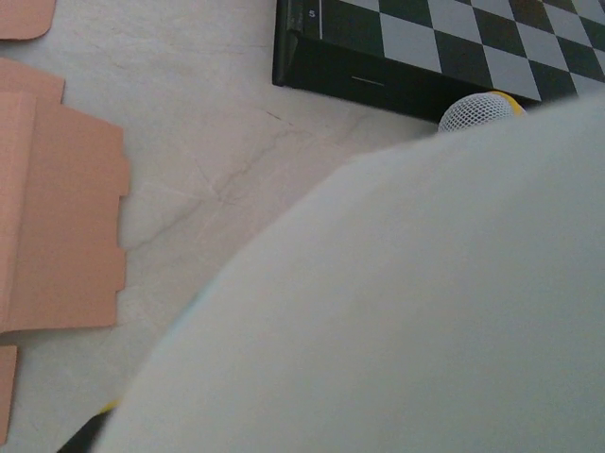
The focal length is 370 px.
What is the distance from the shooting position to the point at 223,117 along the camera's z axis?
21.7cm

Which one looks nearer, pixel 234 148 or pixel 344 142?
pixel 234 148

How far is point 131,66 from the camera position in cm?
21.2

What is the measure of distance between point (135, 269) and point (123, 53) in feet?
0.43

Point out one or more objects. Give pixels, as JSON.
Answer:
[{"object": "blurred pale box panel", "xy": [406, 302]}]

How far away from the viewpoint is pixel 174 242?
0.590ft

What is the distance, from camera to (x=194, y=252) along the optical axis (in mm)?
181

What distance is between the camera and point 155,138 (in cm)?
19.9

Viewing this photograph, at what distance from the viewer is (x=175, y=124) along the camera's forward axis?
206mm

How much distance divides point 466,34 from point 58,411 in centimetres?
31.5

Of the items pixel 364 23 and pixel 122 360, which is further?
pixel 364 23

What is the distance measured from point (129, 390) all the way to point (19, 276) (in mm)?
61

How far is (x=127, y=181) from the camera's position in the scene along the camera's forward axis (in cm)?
18.0

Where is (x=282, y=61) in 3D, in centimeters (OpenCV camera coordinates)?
(-0.9, -10.5, 23.3)

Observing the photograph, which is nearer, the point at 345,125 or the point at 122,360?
the point at 122,360

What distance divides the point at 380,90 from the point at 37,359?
0.764 ft

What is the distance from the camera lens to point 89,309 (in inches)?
5.94

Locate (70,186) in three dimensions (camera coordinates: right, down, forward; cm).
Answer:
(-9.7, -1.8, 15.7)
